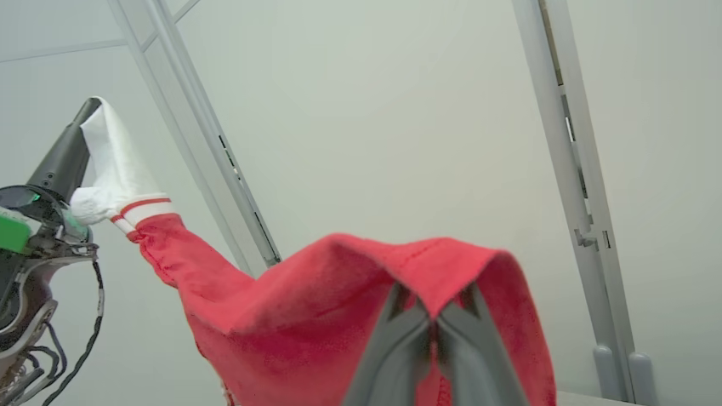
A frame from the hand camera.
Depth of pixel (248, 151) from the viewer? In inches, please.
50.6 in.

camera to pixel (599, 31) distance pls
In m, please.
0.595 m.

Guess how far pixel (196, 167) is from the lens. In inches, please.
56.1 in.

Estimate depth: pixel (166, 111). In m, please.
1.401 m.

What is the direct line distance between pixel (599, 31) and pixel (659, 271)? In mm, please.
409 mm.

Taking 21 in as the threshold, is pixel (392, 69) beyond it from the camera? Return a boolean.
True

